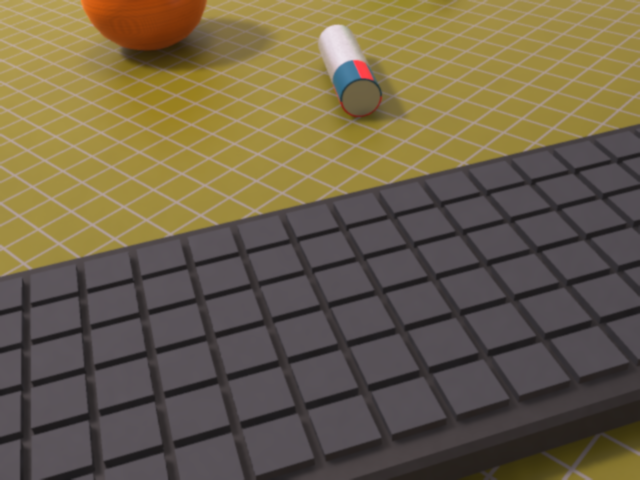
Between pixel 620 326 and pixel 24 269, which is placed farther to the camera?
pixel 24 269

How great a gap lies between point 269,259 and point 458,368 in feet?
0.266

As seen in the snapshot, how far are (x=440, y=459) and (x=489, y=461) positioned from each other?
0.016m

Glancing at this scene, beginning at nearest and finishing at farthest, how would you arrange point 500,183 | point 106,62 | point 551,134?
1. point 500,183
2. point 551,134
3. point 106,62

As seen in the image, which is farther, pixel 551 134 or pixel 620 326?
pixel 551 134

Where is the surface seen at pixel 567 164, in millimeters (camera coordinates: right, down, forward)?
(99, -30, 308)

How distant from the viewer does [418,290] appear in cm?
25.3

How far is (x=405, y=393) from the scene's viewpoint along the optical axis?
0.219 m

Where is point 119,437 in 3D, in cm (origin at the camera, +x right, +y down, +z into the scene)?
(-5.6, 5.5, 21.5)

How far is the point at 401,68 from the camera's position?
42.4cm

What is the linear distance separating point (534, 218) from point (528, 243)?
0.012 meters

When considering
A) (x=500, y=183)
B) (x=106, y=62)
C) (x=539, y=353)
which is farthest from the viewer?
(x=106, y=62)

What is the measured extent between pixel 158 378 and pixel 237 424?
32 millimetres

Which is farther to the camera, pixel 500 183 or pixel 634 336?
pixel 500 183

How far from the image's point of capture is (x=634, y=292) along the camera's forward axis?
245 mm

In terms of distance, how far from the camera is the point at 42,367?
0.239m

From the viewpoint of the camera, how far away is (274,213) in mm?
300

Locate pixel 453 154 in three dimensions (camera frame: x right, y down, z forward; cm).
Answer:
(6.1, -3.9, 35.0)

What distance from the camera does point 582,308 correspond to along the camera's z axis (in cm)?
24.5

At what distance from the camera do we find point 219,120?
15.48 inches

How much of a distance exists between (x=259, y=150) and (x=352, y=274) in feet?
0.406

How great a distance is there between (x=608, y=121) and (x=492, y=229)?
0.409 feet

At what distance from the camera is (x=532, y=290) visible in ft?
0.820
